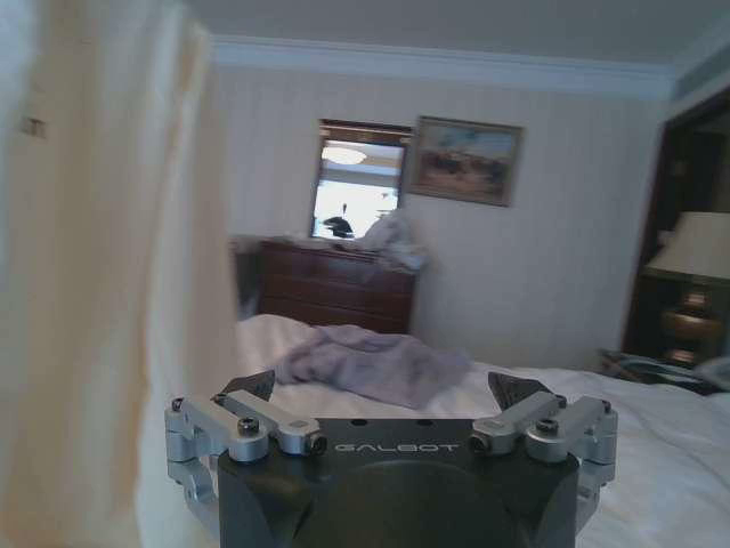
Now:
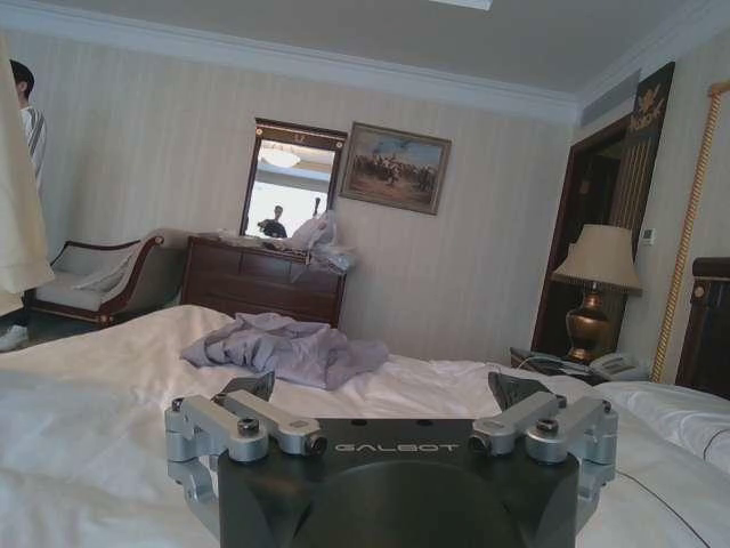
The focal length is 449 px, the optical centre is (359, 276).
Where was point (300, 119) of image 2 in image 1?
[364, 117]
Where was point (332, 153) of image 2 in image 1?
[398, 148]
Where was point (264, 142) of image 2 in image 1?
[328, 142]
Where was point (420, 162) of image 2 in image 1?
[490, 153]
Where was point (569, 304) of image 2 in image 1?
[664, 300]
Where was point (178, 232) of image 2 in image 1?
[250, 237]
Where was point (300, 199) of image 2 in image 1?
[366, 195]
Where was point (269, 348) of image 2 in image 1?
[352, 364]
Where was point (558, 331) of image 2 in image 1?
[651, 331]
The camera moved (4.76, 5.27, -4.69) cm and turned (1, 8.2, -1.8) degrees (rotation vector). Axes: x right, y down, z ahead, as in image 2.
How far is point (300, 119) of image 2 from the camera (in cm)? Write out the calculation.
Match in image 1: (364, 117)
Lens distortion: small
With the camera's turn undone = (364, 117) rotated by (-1, -8.2, 1.8) degrees = (304, 124)
Shift in y = 124 - 119 = 5 px, too small to triangulate
Depth ~ 359.6 cm
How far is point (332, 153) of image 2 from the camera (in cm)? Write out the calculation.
Match in image 1: (398, 148)
Lens distortion: small
With the camera's turn undone = (398, 148) rotated by (-1, -8.2, 1.8) degrees = (337, 157)
Shift in x = 337 - 332 = 5 px, too small to triangulate
Depth ~ 356.1 cm
